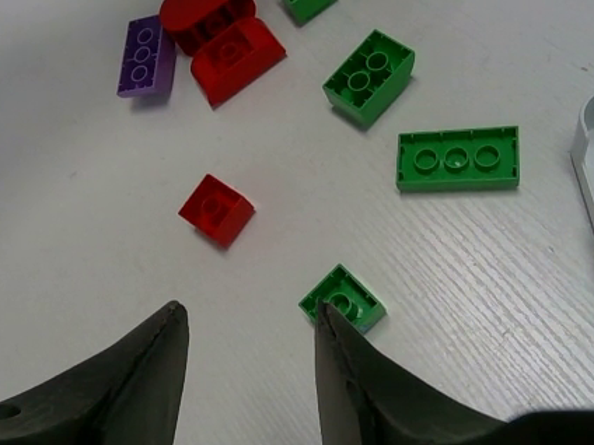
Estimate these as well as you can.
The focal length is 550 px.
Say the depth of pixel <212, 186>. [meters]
0.340 m
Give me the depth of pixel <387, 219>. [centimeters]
31.7 cm
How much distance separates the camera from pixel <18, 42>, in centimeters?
48.7 cm
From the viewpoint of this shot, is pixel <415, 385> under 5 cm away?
No
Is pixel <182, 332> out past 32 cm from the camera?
No
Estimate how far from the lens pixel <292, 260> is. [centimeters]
32.7 cm
